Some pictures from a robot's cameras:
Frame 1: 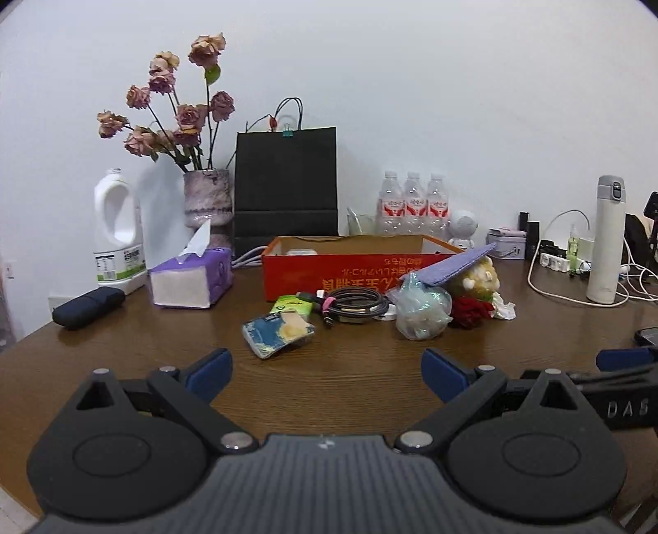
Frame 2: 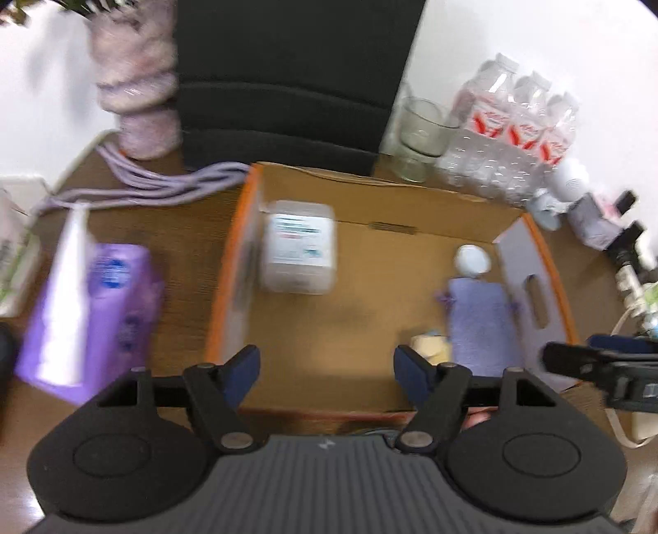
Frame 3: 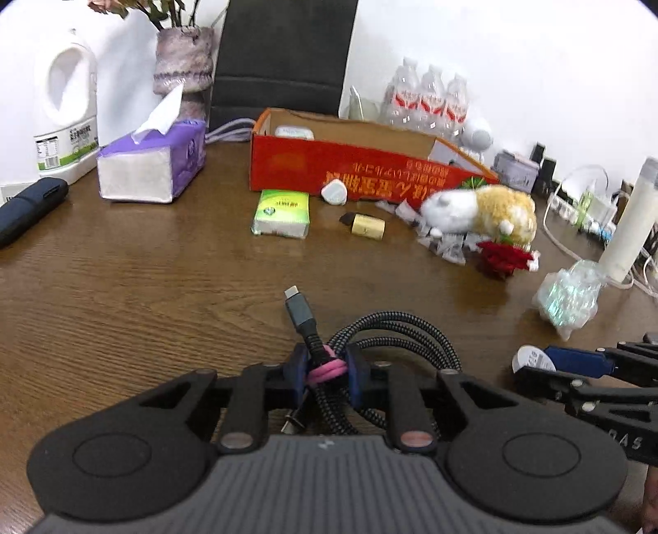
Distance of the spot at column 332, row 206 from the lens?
about 345 millimetres
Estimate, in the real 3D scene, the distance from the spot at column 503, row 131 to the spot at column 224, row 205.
about 731 millimetres
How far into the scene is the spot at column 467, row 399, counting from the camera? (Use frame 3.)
about 73 millimetres
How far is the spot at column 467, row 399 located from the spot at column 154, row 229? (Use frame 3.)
about 285 millimetres
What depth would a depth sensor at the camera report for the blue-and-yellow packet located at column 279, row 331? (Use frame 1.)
about 311 millimetres
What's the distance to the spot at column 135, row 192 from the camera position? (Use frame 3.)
about 282 millimetres
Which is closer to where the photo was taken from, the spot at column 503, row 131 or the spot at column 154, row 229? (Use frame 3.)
the spot at column 154, row 229
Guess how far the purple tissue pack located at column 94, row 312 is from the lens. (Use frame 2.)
about 175 millimetres
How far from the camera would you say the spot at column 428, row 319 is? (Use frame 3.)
about 222 millimetres
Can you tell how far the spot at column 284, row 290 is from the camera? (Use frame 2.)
about 288 millimetres
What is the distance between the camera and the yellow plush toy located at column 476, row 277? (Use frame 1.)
about 333 millimetres
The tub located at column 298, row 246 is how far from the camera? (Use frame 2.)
about 276 millimetres
